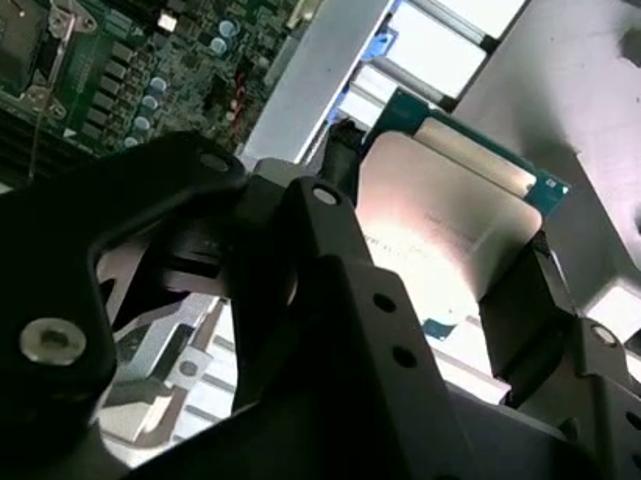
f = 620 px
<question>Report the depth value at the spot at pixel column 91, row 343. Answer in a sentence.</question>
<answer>The depth at the spot at pixel column 91, row 343 is 7.0 centimetres.</answer>
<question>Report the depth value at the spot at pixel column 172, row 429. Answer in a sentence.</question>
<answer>The depth at the spot at pixel column 172, row 429 is 28.9 centimetres.</answer>
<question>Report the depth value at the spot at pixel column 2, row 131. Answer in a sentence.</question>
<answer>The depth at the spot at pixel column 2, row 131 is 37.0 centimetres.</answer>
